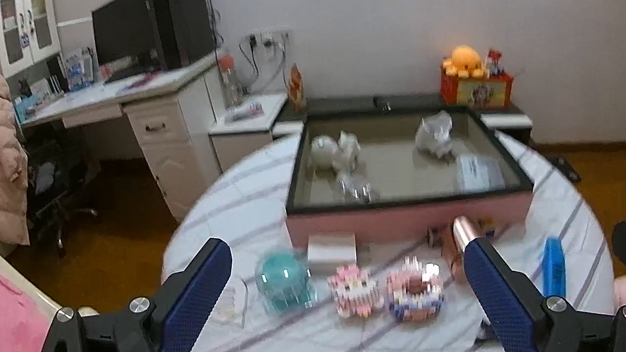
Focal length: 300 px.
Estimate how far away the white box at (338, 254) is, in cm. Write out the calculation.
True size ~ 5.0 cm
Endpoints: (307, 256), (357, 254)
Size in pixels = sqrt((357 - 307)**2 + (256 - 254)**2) = 50 px
Depth = focal length * true size / size in pixels = 300 * 5.0 / 50 = 30.0 cm
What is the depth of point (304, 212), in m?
0.305
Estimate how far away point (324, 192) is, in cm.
40.5
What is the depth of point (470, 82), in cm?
127.2
